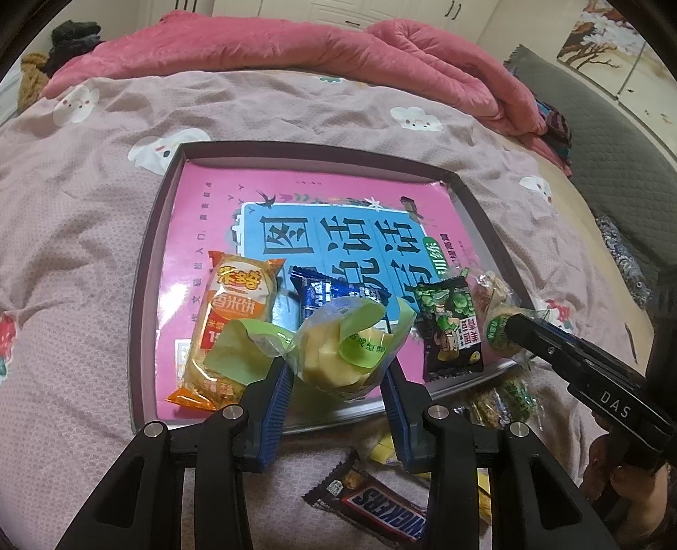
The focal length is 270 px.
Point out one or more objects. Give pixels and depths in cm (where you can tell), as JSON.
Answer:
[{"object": "shallow grey tray", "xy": [167, 198], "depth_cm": 17.1}, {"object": "green-and-clear wrapped yellow snack", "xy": [340, 347]}]

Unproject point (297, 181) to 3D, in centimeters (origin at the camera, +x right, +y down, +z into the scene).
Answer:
(-3.7, -8.6, 24.2)

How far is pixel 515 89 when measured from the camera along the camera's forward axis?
2.126 feet

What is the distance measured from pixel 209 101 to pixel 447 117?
1.295 ft

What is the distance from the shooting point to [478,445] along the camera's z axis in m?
0.062

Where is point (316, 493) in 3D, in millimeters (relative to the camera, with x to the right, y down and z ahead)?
(-12, 117, 112)

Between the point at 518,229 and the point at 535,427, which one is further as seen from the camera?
the point at 518,229

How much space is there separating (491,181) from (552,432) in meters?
0.345

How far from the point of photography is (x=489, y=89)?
682 millimetres

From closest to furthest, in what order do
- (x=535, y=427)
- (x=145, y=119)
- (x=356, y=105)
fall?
(x=535, y=427) < (x=145, y=119) < (x=356, y=105)

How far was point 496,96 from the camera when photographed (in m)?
0.697

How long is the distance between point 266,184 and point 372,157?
0.111 metres

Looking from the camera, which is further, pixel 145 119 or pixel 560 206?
pixel 560 206

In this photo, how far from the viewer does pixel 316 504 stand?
0.109 m

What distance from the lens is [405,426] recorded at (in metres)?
0.071

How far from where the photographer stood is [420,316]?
197 millimetres

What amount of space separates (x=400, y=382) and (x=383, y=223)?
174mm

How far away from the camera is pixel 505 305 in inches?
6.88
